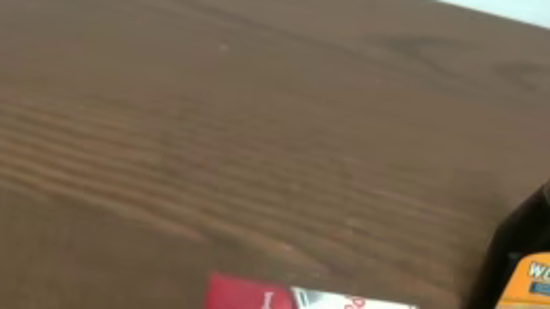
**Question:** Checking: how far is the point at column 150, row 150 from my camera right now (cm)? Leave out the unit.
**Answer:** 38.8

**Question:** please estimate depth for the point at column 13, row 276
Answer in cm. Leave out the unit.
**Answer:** 30.8

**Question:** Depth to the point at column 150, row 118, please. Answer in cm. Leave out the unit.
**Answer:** 41.0

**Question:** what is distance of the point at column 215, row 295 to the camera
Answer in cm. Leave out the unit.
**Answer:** 26.6

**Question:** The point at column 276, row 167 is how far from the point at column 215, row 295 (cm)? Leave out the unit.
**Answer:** 13.3

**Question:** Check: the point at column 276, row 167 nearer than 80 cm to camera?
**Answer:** yes

